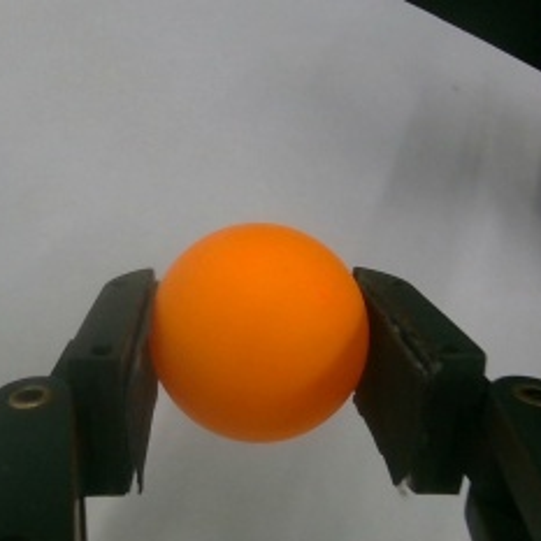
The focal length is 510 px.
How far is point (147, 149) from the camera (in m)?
0.224
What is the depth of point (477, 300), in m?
0.227
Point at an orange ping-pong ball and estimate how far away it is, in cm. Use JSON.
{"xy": [261, 319], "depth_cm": 6.9}
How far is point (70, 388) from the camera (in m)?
0.071
